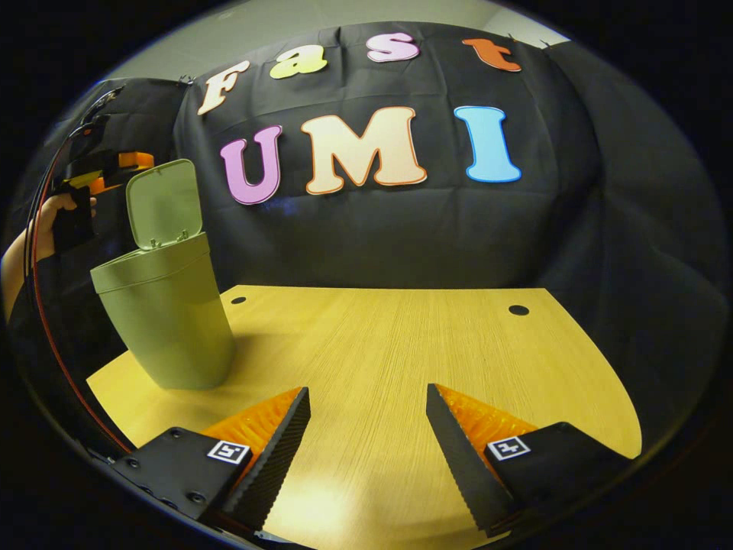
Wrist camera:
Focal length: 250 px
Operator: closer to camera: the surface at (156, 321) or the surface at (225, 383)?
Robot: The surface at (156, 321).
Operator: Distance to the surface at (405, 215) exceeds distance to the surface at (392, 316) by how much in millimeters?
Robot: 101 millimeters.
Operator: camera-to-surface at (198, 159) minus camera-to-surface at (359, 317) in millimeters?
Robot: 177 millimeters.
